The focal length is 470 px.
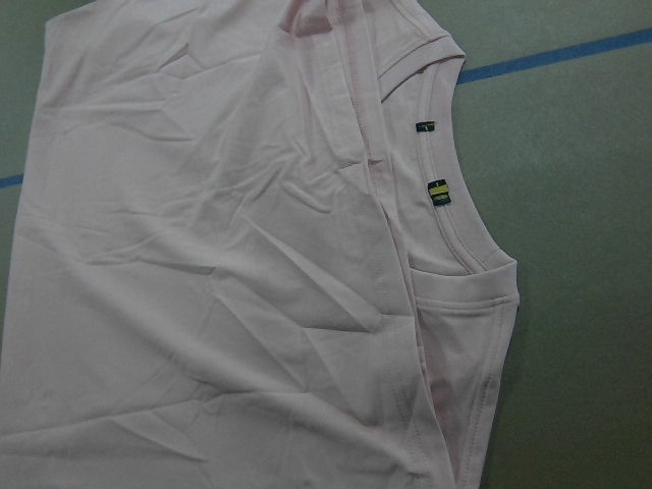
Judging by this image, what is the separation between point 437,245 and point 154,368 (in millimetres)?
210

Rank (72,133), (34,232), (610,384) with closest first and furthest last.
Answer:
(610,384) → (34,232) → (72,133)

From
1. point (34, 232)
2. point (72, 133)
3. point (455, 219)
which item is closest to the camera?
point (455, 219)

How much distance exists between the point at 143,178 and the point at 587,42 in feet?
1.116

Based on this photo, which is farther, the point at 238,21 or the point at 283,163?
the point at 238,21

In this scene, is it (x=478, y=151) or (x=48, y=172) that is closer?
(x=478, y=151)

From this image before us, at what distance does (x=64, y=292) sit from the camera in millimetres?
370

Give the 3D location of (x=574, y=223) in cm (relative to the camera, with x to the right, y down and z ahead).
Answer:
(14.6, -1.1, 27.8)

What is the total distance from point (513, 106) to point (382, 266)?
0.451 ft

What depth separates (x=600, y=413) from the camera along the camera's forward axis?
244 mm

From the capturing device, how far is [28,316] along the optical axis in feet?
1.226

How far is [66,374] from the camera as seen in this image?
346 mm

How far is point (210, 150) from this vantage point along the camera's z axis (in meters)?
0.373

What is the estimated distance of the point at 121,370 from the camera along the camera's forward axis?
333mm

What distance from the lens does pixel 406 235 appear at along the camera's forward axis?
0.305 meters

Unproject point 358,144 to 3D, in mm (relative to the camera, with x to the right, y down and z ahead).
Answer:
(22, -70, 335)

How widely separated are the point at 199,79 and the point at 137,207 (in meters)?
0.121

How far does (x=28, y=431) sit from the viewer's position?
340mm

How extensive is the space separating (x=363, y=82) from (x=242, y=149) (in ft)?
0.342

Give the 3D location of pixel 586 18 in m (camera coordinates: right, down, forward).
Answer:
(0.174, -0.151, 0.315)

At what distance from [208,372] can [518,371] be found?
7.61 inches

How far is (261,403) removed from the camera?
0.976 ft

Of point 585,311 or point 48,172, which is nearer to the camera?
point 585,311
